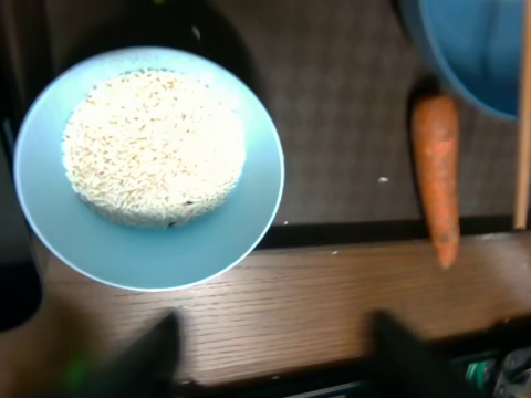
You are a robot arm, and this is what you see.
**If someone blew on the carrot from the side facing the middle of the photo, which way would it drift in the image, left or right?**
Right

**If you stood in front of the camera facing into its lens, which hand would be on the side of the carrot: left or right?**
Left

